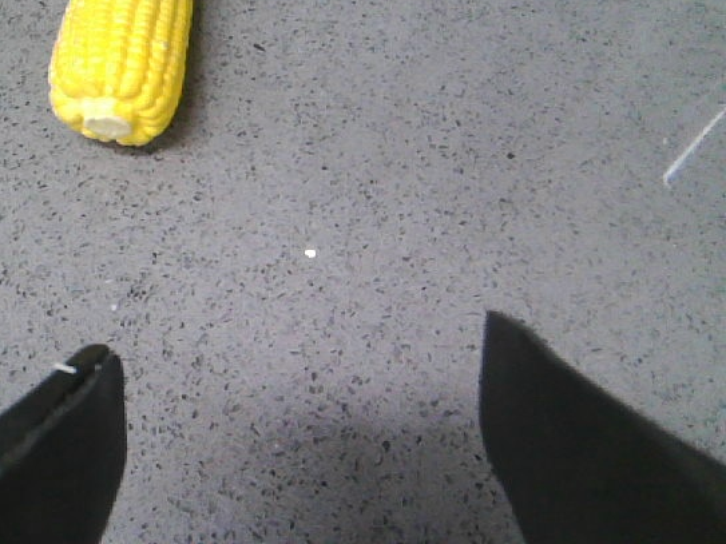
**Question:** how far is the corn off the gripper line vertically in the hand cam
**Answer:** 1.5 inches up.

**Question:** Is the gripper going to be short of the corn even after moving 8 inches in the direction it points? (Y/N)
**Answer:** N.

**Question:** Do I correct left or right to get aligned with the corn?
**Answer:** Left.

